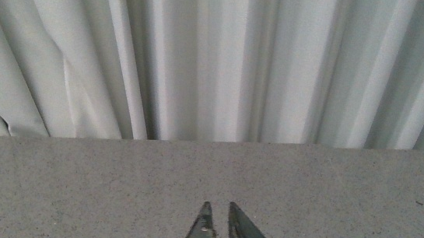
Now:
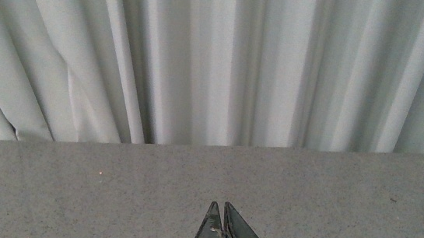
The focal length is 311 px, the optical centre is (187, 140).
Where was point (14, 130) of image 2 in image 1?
[6, 125]
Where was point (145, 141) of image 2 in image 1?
[148, 137]
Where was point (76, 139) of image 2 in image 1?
[74, 135]
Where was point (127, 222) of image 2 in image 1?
[132, 229]
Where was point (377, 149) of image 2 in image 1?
[397, 146]
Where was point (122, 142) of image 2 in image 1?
[123, 138]
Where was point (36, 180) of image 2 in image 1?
[31, 181]
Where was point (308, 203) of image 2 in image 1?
[327, 206]
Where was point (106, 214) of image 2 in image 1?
[108, 219]
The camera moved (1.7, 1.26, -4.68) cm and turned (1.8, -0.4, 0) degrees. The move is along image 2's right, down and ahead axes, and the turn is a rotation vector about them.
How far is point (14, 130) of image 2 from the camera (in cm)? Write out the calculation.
In image 1: (6, 125)
Lens distortion: small
With the camera's turn undone = (6, 125) rotated by (-1.8, 0.4, 0) degrees = (9, 135)
Disparity in x = 9 − 14 = -5 px, too small to triangulate
Depth ≈ 70.6 cm
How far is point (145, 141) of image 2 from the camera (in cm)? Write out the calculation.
In image 1: (148, 137)
Lens distortion: small
With the camera's turn undone = (148, 137) rotated by (-1.8, 0.4, 0) degrees = (150, 147)
Disparity in y = 147 − 141 = 6 px, too small to triangulate
Depth ≈ 72.5 cm
